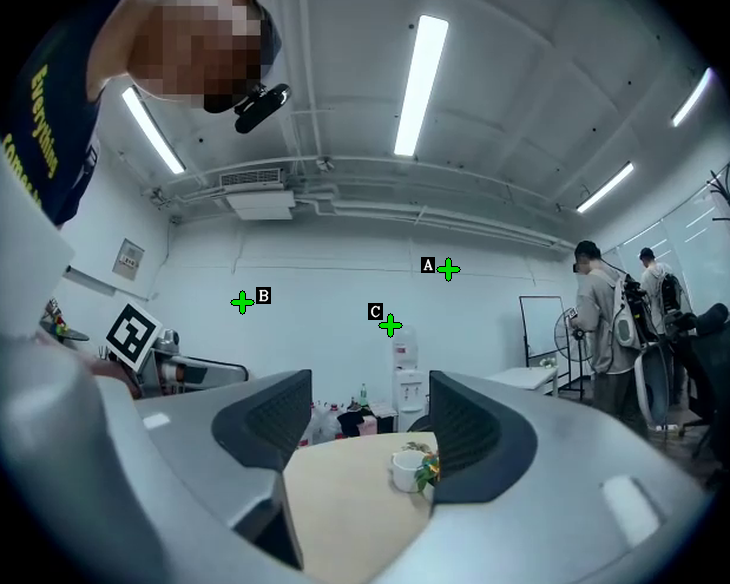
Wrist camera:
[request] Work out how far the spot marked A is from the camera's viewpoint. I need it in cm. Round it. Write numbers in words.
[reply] Two hundred forty-eight centimetres
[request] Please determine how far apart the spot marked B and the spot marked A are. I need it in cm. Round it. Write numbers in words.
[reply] Two hundred ninety-six centimetres
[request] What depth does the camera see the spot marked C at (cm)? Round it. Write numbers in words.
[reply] Two hundred twenty centimetres
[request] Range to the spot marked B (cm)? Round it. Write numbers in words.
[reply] Two hundred fifteen centimetres
